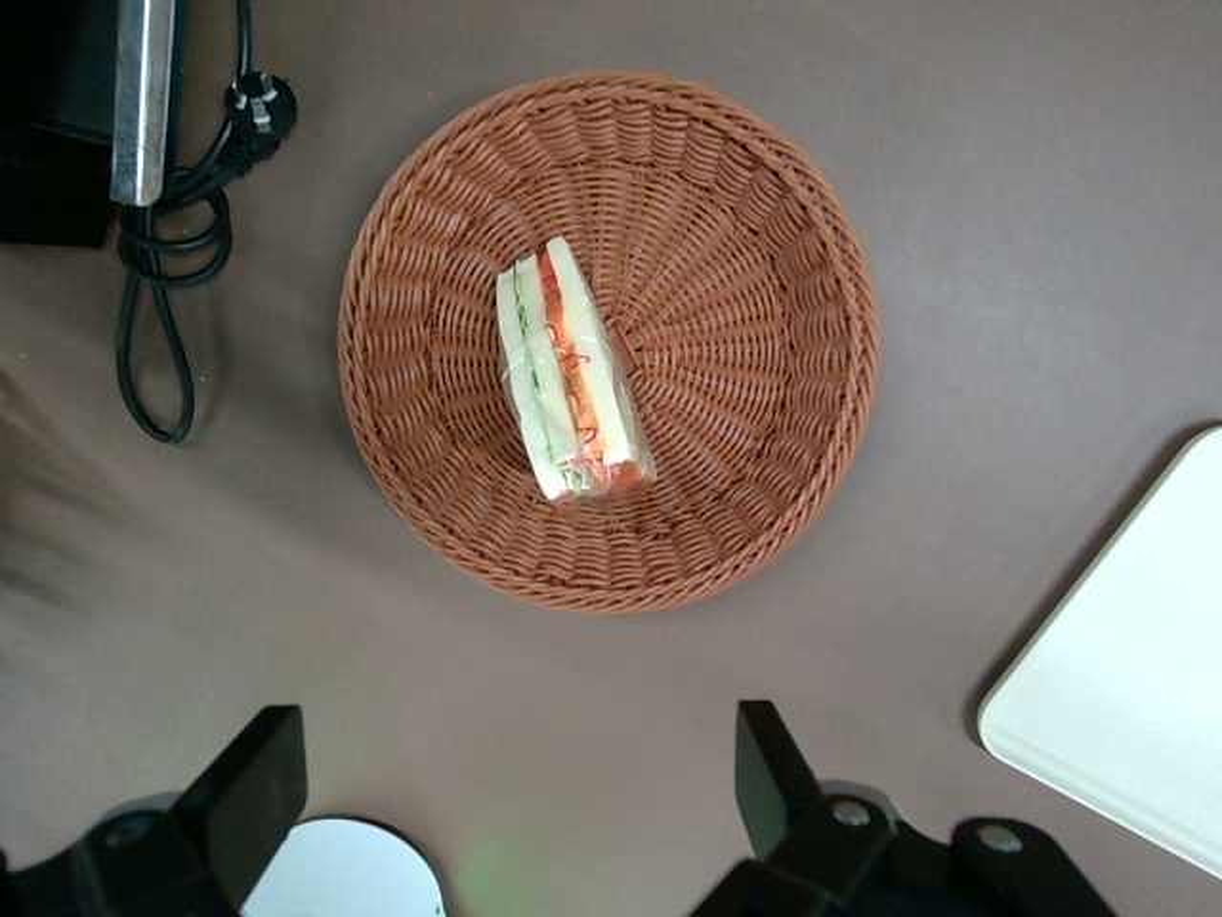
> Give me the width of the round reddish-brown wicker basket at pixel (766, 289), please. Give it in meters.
0.290 meters
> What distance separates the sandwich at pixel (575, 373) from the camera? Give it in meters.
0.362 meters
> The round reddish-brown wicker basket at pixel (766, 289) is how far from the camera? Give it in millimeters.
427 millimeters
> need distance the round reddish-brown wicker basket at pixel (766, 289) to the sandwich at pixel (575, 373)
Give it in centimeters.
13.7 centimeters
